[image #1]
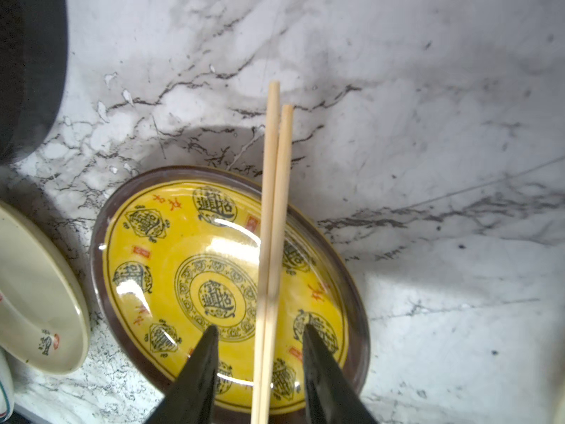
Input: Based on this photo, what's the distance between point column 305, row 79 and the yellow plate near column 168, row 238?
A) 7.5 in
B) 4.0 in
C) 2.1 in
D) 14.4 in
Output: B
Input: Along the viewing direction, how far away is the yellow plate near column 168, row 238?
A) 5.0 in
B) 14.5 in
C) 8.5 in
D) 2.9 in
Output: A
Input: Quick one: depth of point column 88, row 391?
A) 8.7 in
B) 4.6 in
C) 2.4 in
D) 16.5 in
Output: A
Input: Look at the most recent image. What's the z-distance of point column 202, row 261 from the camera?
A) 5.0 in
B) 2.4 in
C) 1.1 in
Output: A
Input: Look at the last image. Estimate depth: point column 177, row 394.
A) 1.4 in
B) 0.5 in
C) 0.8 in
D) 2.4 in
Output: D
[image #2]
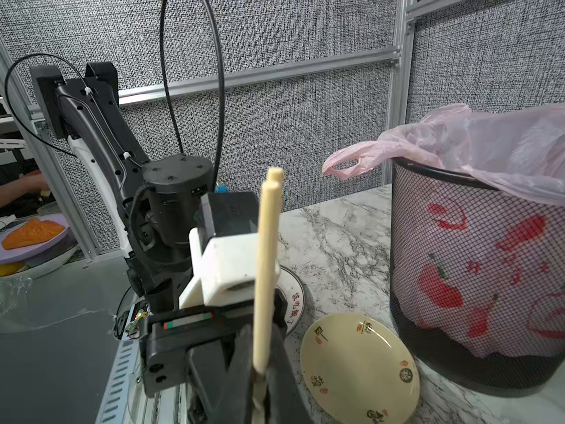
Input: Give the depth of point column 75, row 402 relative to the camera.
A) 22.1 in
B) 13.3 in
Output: B
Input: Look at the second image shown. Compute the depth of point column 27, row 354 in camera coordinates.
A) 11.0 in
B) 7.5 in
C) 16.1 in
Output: C
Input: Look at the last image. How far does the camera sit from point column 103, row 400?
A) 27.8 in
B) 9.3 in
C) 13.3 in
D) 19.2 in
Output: C
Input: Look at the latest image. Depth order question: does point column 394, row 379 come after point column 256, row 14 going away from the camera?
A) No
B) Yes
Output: A
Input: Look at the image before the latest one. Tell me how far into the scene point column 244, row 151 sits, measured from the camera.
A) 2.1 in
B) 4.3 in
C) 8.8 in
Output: B
